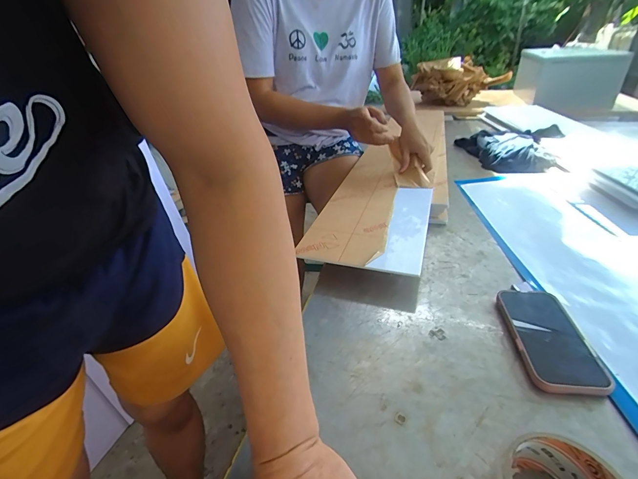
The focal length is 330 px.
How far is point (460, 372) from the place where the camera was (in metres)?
0.376

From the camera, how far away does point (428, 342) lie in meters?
0.415

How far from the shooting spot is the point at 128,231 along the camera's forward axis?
1.385 ft

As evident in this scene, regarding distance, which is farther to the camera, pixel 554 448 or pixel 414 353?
pixel 414 353

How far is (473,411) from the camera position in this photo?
0.336 metres

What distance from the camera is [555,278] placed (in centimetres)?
49.9

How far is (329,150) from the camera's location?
90.8 centimetres

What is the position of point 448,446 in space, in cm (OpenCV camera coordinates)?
(12.1, 19.5, 31.1)

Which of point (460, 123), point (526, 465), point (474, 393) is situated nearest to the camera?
point (526, 465)

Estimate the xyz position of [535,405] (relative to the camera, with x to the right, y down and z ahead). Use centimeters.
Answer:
(22.2, 17.1, 33.9)

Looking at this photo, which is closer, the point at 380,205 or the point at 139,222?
the point at 139,222

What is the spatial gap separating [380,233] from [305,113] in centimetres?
42.8

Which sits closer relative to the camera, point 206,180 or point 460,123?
point 206,180

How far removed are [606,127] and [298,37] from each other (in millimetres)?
1236

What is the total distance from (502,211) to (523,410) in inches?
17.58

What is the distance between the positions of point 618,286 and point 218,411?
1148mm

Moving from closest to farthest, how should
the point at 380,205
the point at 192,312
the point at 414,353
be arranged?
the point at 414,353, the point at 192,312, the point at 380,205

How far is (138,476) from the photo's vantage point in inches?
38.00

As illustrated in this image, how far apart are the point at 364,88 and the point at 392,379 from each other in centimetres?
79.8

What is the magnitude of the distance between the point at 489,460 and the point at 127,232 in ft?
1.527

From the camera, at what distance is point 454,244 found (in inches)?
23.45

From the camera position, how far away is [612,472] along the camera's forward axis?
0.791ft

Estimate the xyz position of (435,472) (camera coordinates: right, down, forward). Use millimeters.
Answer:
(104, 206, 292)
